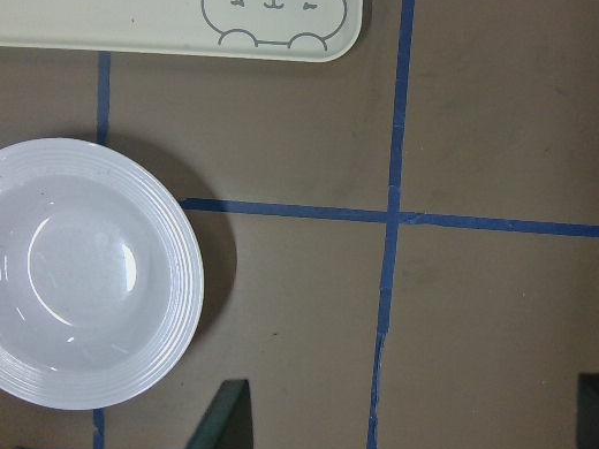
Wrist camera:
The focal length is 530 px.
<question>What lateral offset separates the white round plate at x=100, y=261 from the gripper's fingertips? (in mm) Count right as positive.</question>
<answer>-240</answer>
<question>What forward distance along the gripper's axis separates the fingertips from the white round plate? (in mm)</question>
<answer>287</answer>
